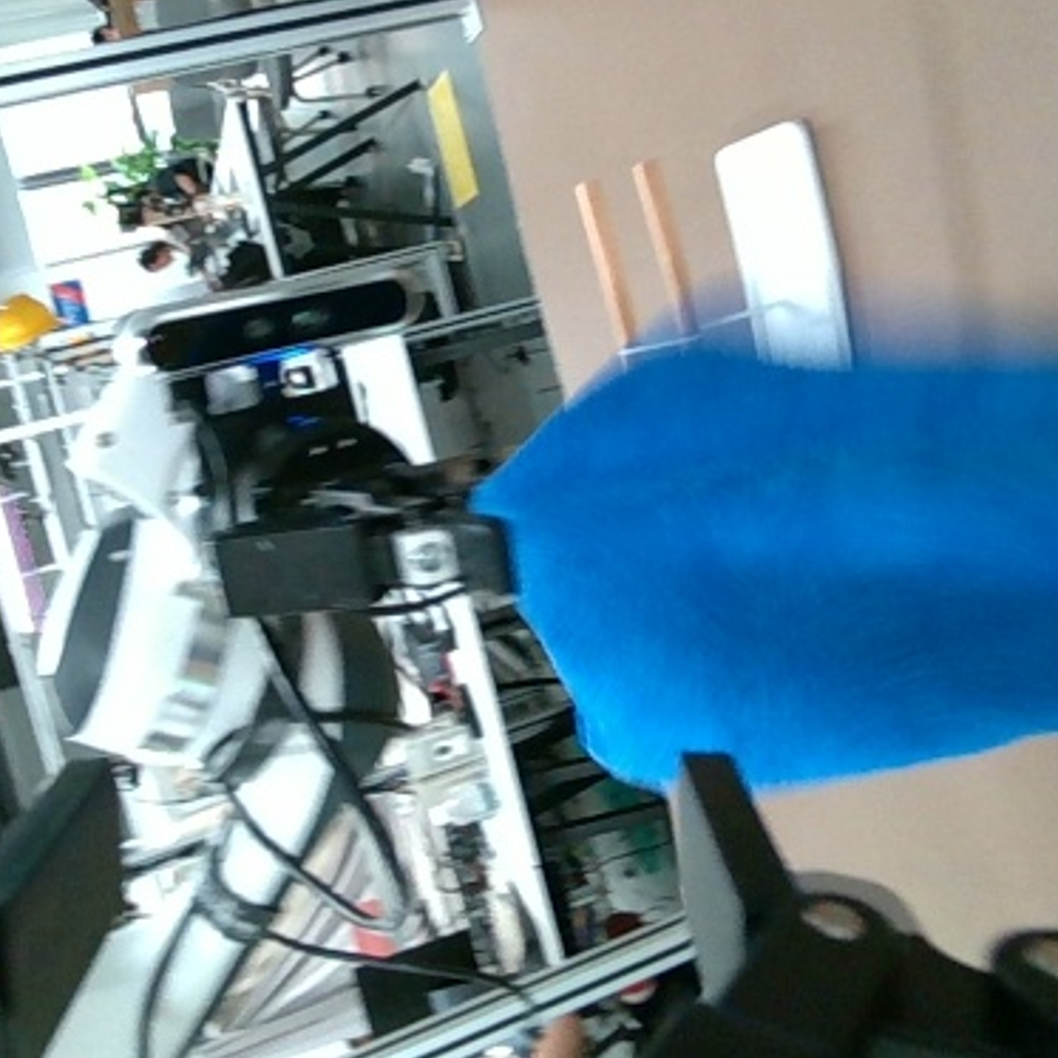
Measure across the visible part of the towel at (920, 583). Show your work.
True size ≈ 10.9 cm
Edge pixels: (920, 364), (920, 764)
Size in the image = 764 − 364 = 400 px
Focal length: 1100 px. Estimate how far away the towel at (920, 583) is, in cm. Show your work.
Distance from the camera = focal length × true size ÷ size in the image = 1100 × 10.9 ÷ 400 = 30.0 cm
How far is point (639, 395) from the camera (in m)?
0.33
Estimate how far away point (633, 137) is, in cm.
97.9
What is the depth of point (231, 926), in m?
0.52
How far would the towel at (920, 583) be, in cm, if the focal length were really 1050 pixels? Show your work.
Distance from the camera = focal length × true size ÷ size in the image = 1050 × 10.9 ÷ 400 = 28.6 cm
